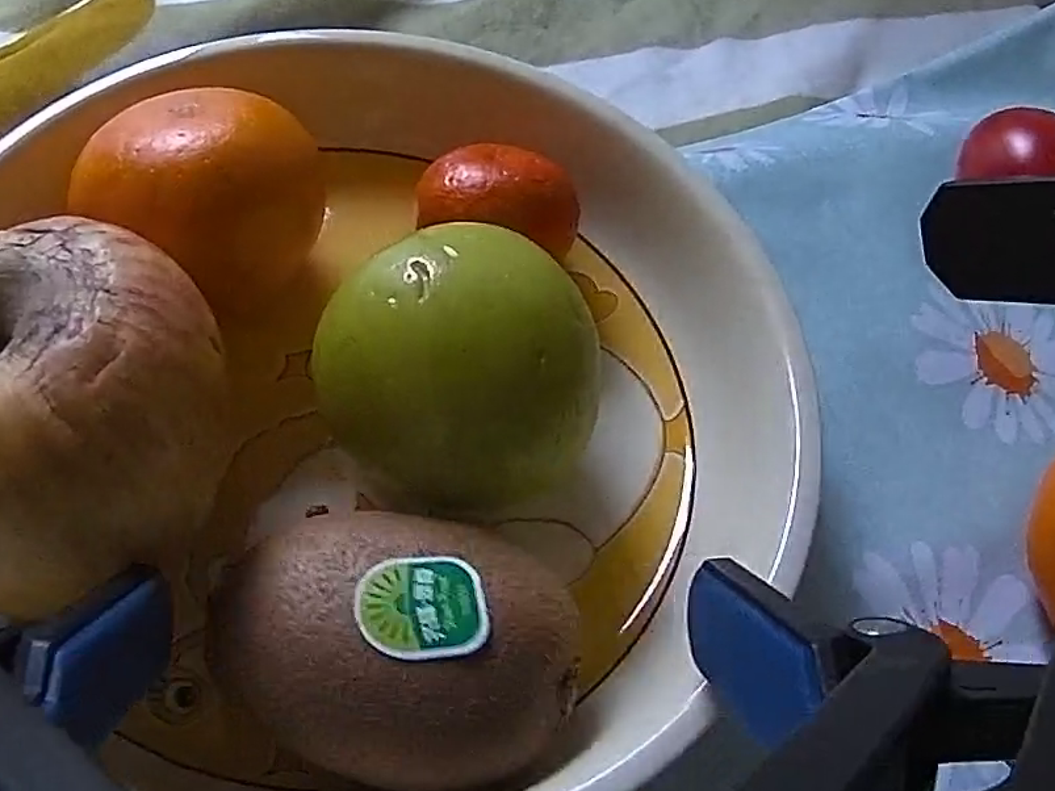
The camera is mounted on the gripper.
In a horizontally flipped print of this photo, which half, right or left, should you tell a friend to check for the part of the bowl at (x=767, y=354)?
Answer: left
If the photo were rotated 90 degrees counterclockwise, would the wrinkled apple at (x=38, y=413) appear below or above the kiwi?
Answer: below
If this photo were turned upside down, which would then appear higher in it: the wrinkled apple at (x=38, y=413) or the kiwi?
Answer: the kiwi
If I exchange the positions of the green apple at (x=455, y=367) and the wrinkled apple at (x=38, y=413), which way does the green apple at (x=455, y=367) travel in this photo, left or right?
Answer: left
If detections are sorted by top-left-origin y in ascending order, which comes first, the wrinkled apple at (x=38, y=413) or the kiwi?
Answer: the wrinkled apple
